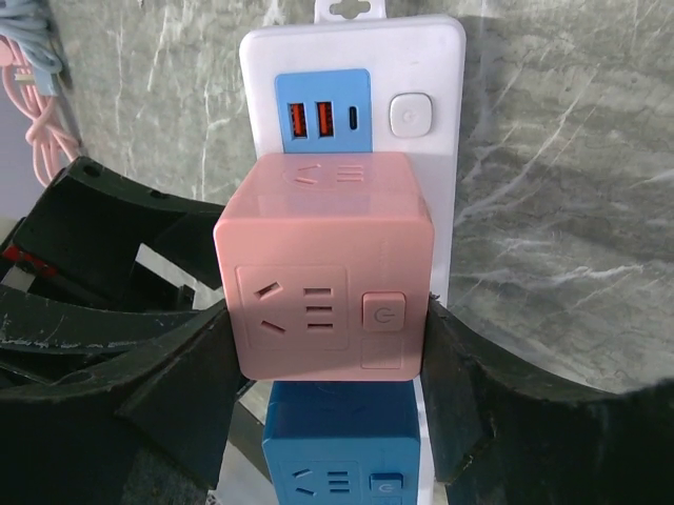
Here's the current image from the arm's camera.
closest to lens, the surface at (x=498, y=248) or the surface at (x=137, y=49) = the surface at (x=498, y=248)
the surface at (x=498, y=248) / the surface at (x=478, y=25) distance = 9.2 centimeters
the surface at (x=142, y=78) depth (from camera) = 33.6 centimeters
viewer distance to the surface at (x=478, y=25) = 15.3 centimeters
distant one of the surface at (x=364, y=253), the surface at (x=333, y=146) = the surface at (x=333, y=146)
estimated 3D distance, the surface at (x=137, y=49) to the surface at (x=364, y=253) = 31.4 centimeters
